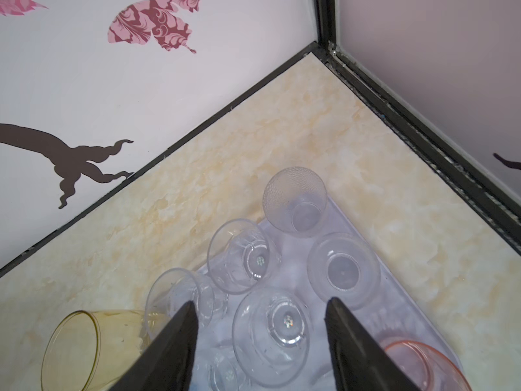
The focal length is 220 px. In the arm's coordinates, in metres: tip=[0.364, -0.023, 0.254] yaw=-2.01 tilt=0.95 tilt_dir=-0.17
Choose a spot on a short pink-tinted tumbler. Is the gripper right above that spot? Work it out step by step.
Short pink-tinted tumbler: at (431, 362)
Where the gripper would land: (321, 298)
Error right in the picture ≈ 0.110 m
Error up in the picture ≈ -0.058 m
Picture right, in the arm's axes = (cos(yaw), sin(yaw)) = (cos(-2.01), sin(-2.01)) = (-0.425, -0.905)
Picture up, in the arm's axes = (-sin(yaw), cos(yaw)) = (0.905, -0.425)
Move = error right * picture right + error up * picture up = 0.110 * (-0.425, -0.905) + (-0.058) * (0.905, -0.425) = (-0.099, -0.075) m
Target = tip + move = (0.364, -0.023) + (-0.099, -0.075) = (0.265, -0.098) m
Length of the move = sqrt((-0.099)^2 + (-0.075)^2) = 0.124 m
Lined up (within 0.02 m)? 0.124 >= 0.02, so no
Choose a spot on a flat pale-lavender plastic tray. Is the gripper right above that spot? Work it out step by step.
Flat pale-lavender plastic tray: at (292, 274)
Where the gripper would land: (321, 298)
Error right in the picture ≈ -0.038 m
Error up in the picture ≈ 0.031 m
Picture right, in the arm's axes = (cos(yaw), sin(yaw)) = (cos(-2.01), sin(-2.01)) = (-0.425, -0.905)
Picture up, in the arm's axes = (-sin(yaw), cos(yaw)) = (0.905, -0.425)
Move = error right * picture right + error up * picture up = -0.038 * (-0.425, -0.905) + 0.031 * (0.905, -0.425) = (0.044, 0.021) m
Target = tip + move = (0.364, -0.023) + (0.044, 0.021) = (0.408, -0.002) m
Length of the move = sqrt(0.044^2 + 0.021^2) = 0.049 m
Lined up (within 0.02 m)? 0.049 >= 0.02, so no
